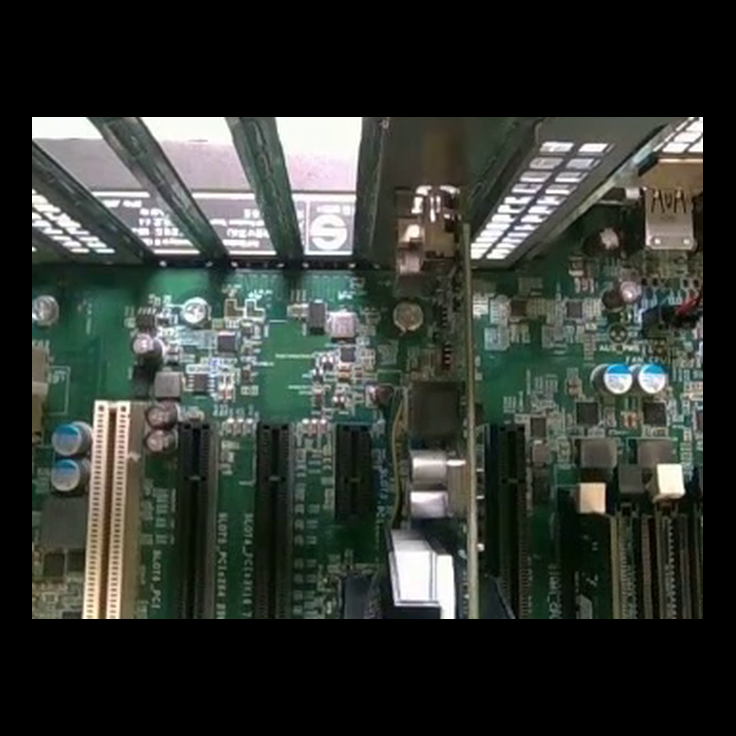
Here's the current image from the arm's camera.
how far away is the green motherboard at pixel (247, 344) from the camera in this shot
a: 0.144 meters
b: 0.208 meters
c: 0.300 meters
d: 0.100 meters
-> b
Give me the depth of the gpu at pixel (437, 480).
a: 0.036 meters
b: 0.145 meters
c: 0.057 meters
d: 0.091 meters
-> b
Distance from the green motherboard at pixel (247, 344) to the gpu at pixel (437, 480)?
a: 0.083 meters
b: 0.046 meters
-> a
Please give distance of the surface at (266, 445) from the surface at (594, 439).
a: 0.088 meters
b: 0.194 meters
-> a
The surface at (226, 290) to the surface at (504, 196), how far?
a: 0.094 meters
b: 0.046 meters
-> a
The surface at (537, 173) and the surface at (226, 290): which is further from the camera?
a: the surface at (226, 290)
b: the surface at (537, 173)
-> a
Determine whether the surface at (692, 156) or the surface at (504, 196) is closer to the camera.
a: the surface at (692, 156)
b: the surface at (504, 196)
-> b
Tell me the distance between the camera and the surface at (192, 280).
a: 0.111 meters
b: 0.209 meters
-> b
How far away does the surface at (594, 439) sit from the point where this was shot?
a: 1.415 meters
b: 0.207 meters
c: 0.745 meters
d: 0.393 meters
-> b
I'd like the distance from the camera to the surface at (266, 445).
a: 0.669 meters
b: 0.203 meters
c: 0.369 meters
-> b
